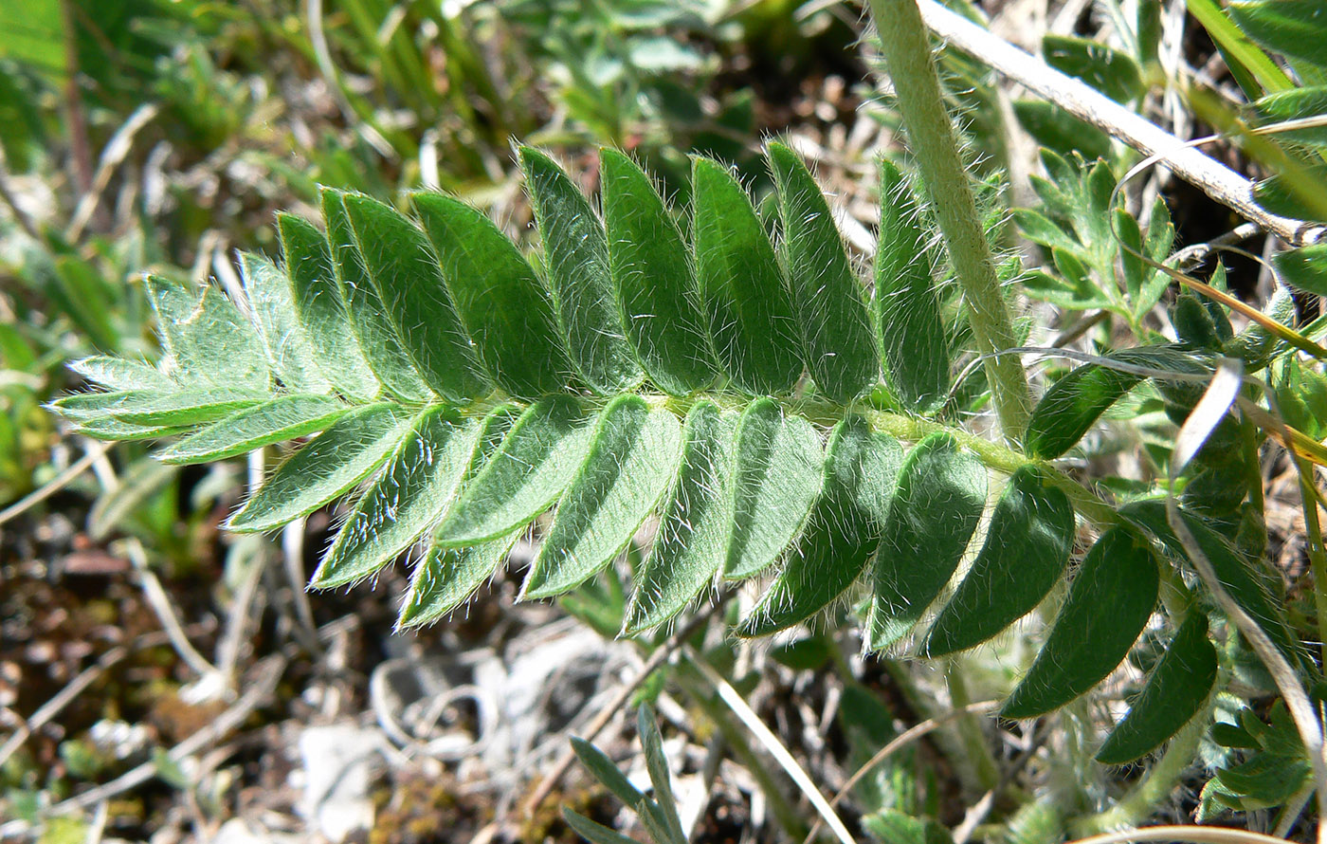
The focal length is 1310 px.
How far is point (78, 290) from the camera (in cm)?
12.7
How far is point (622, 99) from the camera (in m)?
0.124
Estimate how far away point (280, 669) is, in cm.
12.5
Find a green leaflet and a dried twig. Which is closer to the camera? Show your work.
Green leaflet: at (822, 284), depth ~ 6.6 cm
Dried twig: at (620, 702), depth ~ 9.2 cm
Depths: 6.6 < 9.2
Closer to the camera: green leaflet
